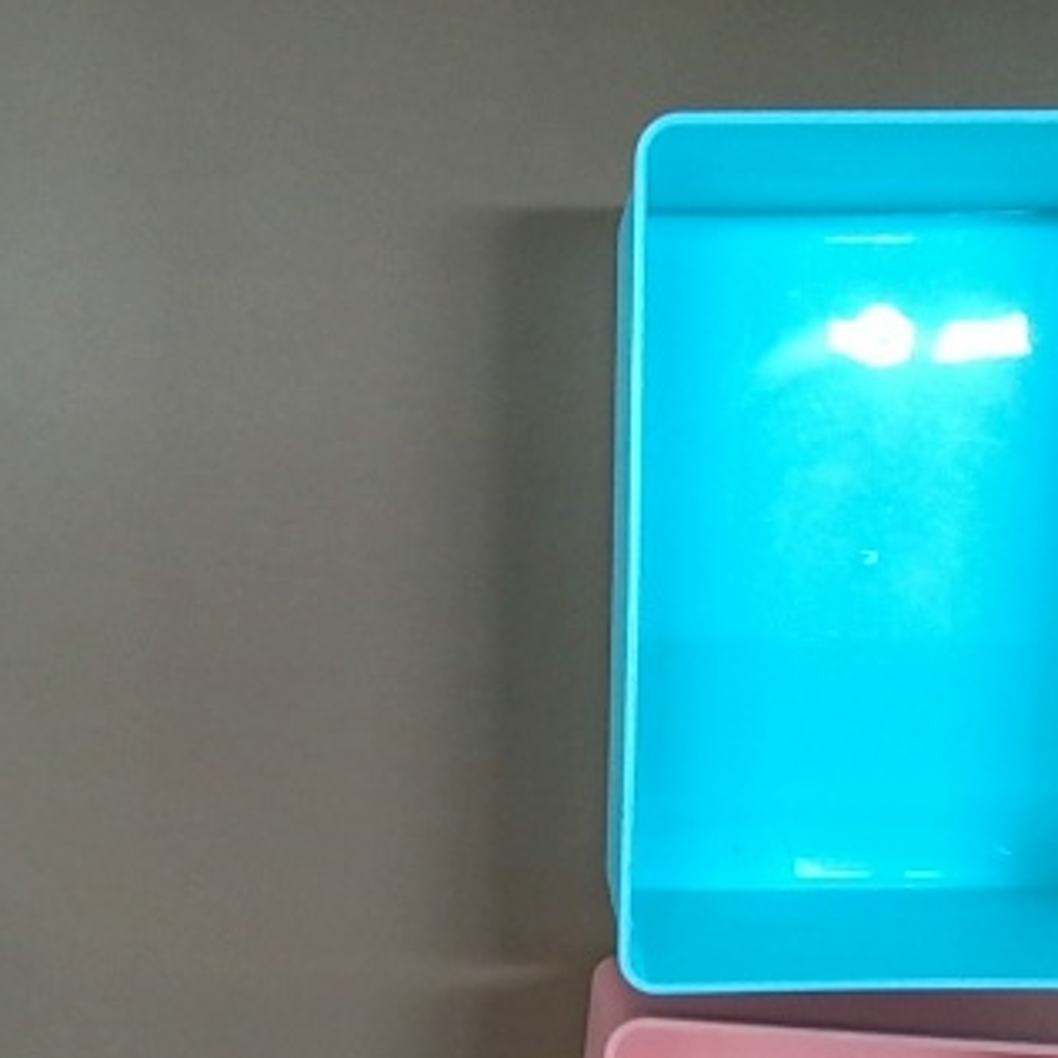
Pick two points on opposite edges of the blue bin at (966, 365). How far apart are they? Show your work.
Actual size ≈ 30.7 cm
Edges: (955, 986), (974, 115)
Size in the image = √((974 − 955)² + (986 − 115)²) = 871 px
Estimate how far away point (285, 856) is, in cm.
55.2
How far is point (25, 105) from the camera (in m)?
0.497
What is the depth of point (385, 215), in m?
0.504
